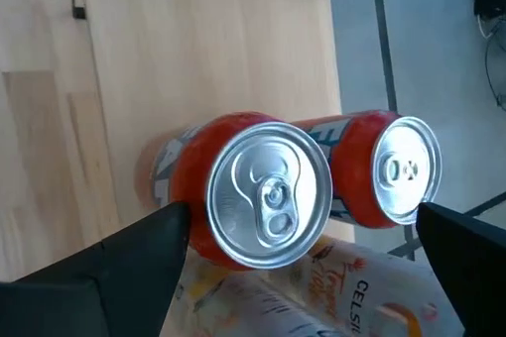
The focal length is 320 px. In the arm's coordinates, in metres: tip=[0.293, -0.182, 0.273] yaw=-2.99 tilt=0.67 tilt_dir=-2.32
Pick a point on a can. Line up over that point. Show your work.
Can: pixel (378, 144)
Where the gripper would land: (288, 209)
Error right in the image ≈ 0.051 m
Error up in the image ≈ 0.027 m
Image right, in the arm's axes = (cos(yaw), sin(yaw)) = (cos(-2.99), sin(-2.99)) = (-0.989, -0.151)
Image up, in the arm's axes = (-sin(yaw), cos(yaw)) = (0.151, -0.989)
Move = error right × image right + error up × image up = 0.051 × (-0.989, -0.151) + 0.027 × (0.151, -0.989) = (-0.046, -0.034) m
Target = tip + move = (0.293, -0.182) + (-0.046, -0.034) = (0.247, -0.216) m
Length of the move = √((-0.046)² + (-0.034)²) = 0.057 m
Lined up already (within 0.02 m)? 0.057 ≥ 0.02, so no
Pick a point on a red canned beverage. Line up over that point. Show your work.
Red canned beverage: pixel (243, 167)
Where the gripper would land: (288, 209)
Error right in the image ≈ -0.019 m
Error up in the image ≈ 0.016 m
Image right, in the arm's axes = (cos(yaw), sin(yaw)) = (cos(-2.99), sin(-2.99)) = (-0.989, -0.151)
Image up, in the arm's axes = (-sin(yaw), cos(yaw)) = (0.151, -0.989)
Move = error right × image right + error up × image up = -0.019 × (-0.989, -0.151) + 0.016 × (0.151, -0.989) = (0.021, -0.013) m
Target = tip + move = (0.293, -0.182) + (0.021, -0.013) = (0.314, -0.195) m
Length of the move = √(0.021² + (-0.013)²) = 0.025 m
Lined up already (within 0.02 m)? 0.025 ≥ 0.02, so no
